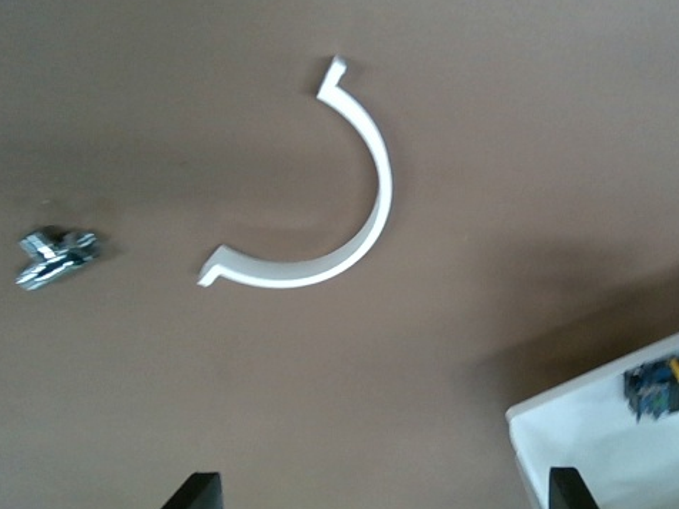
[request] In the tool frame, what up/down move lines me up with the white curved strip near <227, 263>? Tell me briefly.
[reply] It's 4.7 centimetres up in the gripper's frame.
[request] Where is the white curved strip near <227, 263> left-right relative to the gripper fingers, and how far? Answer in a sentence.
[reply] The side offset from the fingertips to the white curved strip near <227, 263> works out to 13.7 centimetres to the left.
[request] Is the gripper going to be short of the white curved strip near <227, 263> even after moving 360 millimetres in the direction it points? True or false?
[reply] False.
